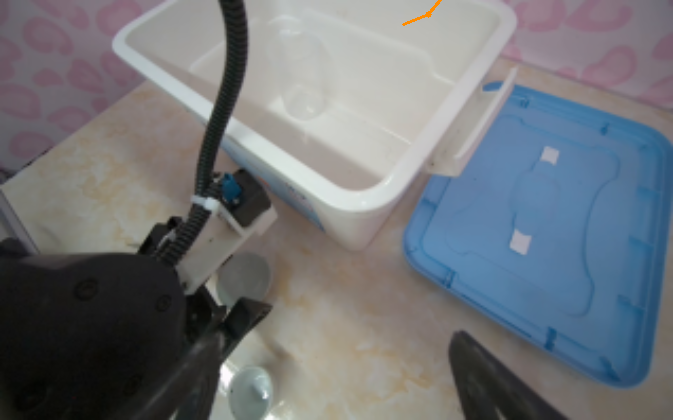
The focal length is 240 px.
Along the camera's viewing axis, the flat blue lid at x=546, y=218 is 290 mm out.
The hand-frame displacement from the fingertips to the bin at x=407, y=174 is 45 mm right, 42 mm up and 72 mm forward.
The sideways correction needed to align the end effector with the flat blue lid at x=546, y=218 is 264 mm right.
